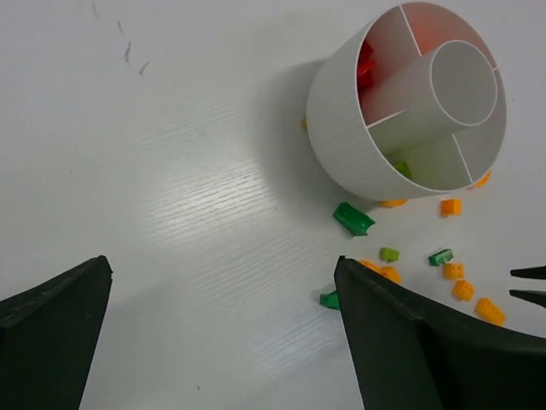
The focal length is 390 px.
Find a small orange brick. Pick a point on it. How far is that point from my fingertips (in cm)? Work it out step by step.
Where the fingertips would meet: pixel (220, 267), depth ~ 14.9 cm
Small orange brick: pixel (488, 309), depth ~ 41.1 cm
Ahead = object depth - fingertip depth = 41.1 - 14.9 = 26.2 cm
Right of the fingertips ~ 27.0 cm
Down from the fingertips ~ 7.7 cm
Total distance = sqrt(ahead**2 + right**2 + down**2) = sqrt(26.2**2 + 27.0**2 + 7.7**2) = 38.4 cm
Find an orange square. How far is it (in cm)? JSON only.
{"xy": [454, 270], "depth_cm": 39.9}
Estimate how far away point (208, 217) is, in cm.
32.6
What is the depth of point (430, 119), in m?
0.28
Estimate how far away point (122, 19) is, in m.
0.32
